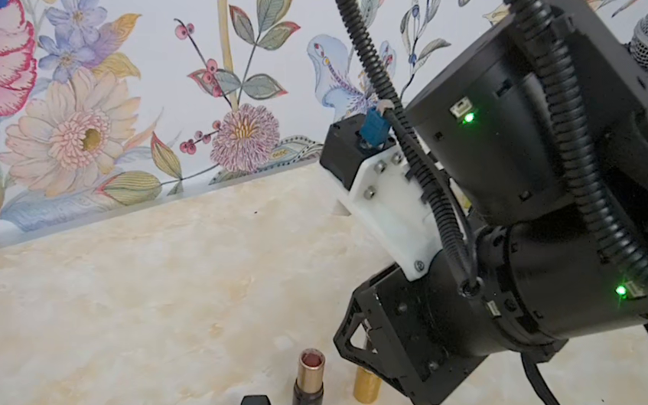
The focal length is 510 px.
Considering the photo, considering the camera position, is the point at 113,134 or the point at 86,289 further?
the point at 113,134

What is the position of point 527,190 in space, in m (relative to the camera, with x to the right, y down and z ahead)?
(0.069, -0.003, 0.186)

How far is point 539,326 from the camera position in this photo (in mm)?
211

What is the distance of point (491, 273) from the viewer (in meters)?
0.22

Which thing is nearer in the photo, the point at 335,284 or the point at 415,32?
the point at 335,284

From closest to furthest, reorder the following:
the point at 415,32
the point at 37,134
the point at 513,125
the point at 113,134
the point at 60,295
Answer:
the point at 513,125 < the point at 60,295 < the point at 37,134 < the point at 113,134 < the point at 415,32

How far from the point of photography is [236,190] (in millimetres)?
582

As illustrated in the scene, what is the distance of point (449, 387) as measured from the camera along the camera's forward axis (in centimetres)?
26.4

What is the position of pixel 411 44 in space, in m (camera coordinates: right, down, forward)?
(0.110, -0.189, 0.712)

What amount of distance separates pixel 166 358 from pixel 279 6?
1.210 ft

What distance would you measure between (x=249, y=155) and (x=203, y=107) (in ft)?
0.29

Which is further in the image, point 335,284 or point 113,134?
point 113,134

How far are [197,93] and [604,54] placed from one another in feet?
1.51

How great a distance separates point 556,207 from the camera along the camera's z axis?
190 millimetres

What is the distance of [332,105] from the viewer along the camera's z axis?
68.0cm

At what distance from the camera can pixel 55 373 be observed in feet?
1.18

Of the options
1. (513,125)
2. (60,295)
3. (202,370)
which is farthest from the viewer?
(60,295)

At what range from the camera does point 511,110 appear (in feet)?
0.58

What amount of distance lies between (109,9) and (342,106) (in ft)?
1.02

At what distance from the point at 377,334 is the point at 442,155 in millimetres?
105

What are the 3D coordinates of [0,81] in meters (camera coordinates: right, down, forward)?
(-0.286, -0.099, 0.444)

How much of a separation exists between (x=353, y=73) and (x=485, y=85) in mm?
514

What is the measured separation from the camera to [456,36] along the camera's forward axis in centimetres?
75.4
